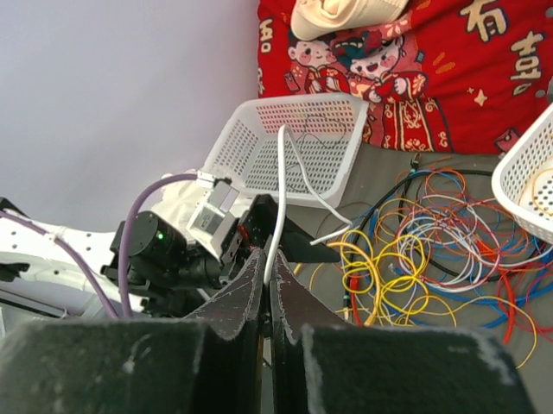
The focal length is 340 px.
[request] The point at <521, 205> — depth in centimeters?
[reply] 52.8
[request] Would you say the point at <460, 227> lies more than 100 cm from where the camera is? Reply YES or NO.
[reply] NO
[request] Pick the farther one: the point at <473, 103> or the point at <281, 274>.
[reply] point at <473, 103>
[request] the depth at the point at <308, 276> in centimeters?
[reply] 64.6
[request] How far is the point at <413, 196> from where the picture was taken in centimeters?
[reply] 63.3
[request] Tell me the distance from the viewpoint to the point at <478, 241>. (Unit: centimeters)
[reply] 53.4
